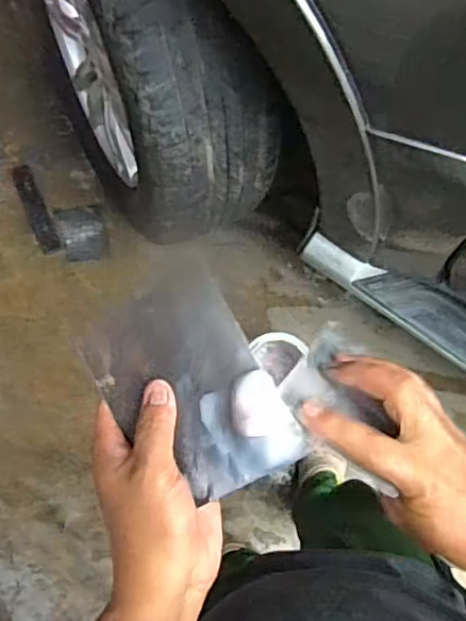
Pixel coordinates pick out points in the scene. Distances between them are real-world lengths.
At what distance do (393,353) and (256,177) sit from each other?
0.728 meters

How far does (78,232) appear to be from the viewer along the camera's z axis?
59.61 inches

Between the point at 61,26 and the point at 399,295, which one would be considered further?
the point at 61,26

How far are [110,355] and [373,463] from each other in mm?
175

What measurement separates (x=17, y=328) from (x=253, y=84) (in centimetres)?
82.8

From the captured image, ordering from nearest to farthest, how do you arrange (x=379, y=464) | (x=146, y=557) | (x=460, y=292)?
(x=146, y=557) → (x=379, y=464) → (x=460, y=292)

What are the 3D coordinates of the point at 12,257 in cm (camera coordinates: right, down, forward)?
(-56.0, -13.0, 151.2)

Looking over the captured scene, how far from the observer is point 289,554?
81.2 cm

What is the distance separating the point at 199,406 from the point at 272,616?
0.159 meters

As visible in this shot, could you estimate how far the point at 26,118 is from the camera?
5.092 ft

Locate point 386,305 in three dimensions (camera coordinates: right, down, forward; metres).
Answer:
(0.300, -0.004, 1.218)

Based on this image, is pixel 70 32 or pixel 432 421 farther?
pixel 70 32

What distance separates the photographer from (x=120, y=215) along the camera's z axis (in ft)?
4.903

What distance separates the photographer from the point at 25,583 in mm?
1313

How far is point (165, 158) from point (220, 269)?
0.564 meters

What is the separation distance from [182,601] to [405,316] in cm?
97.6

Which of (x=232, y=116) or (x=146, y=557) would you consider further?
(x=232, y=116)

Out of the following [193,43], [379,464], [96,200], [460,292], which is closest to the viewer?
[379,464]

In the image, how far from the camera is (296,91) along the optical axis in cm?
86.4

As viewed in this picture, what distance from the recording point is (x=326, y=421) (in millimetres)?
357

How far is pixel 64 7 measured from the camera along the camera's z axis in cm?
125.5

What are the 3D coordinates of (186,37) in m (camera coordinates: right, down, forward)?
(-0.068, -0.381, 0.903)

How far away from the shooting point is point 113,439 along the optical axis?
13.96 inches
